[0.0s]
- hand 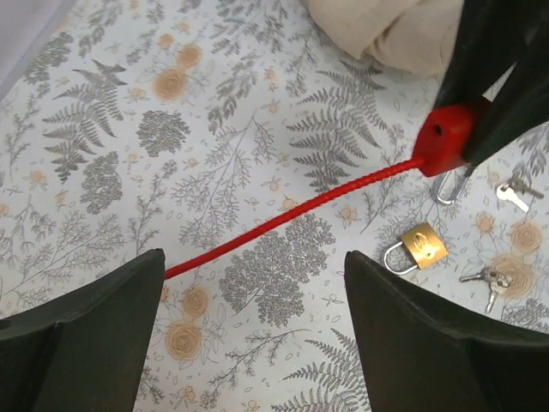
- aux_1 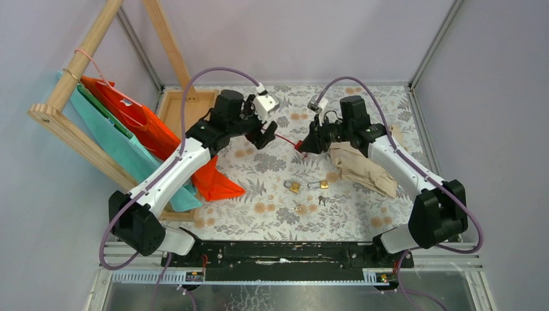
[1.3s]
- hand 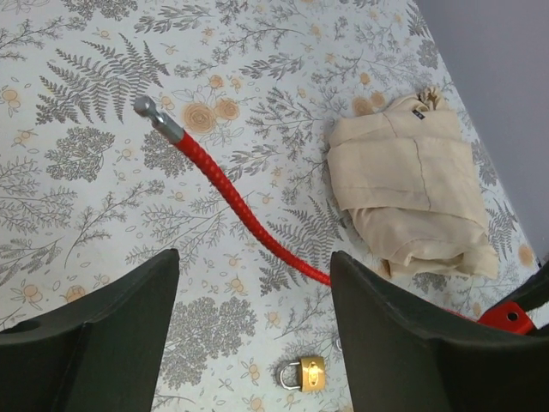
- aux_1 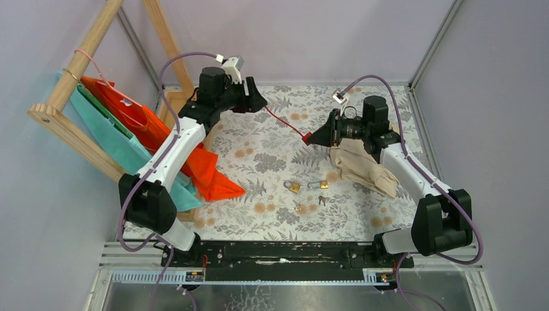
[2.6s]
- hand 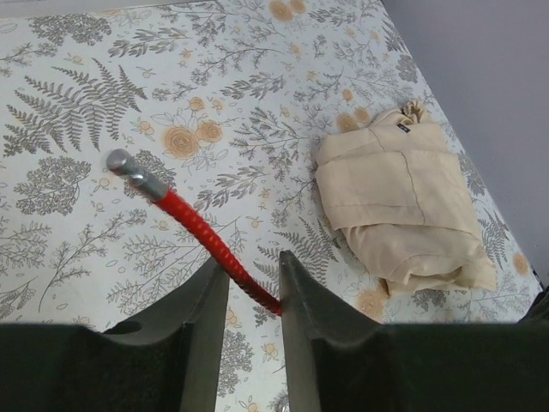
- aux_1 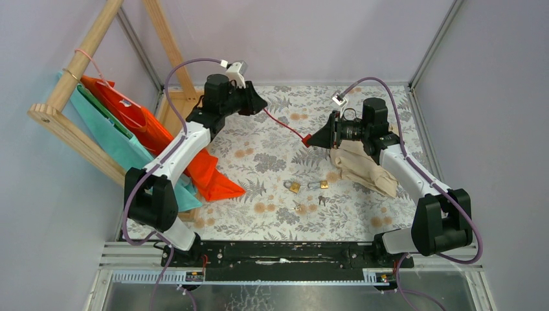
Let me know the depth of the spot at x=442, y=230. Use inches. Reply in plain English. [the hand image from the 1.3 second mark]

The depth is 19 inches.

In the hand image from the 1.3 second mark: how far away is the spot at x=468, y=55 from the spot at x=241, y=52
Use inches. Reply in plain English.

19 inches or so.

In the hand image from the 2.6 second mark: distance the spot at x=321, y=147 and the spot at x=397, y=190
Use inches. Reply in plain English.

4 inches

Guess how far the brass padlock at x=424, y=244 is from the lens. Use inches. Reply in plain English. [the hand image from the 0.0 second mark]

About 14 inches from the camera.

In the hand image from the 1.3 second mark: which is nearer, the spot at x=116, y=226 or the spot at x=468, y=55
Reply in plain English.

The spot at x=116, y=226, by the look of it.

